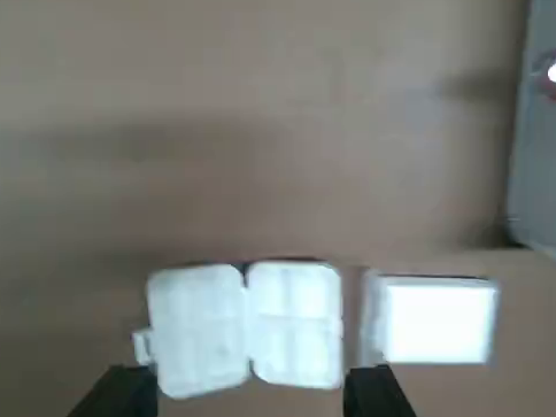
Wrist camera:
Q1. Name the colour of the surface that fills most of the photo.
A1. Brown

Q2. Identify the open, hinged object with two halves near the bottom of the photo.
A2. It looks like a small plastic compartment case, such as a pill box, lying open.

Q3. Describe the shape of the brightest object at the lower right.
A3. It is roughly rectangular.

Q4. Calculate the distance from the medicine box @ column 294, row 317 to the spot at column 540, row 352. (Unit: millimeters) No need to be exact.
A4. Straight line: 235 mm.

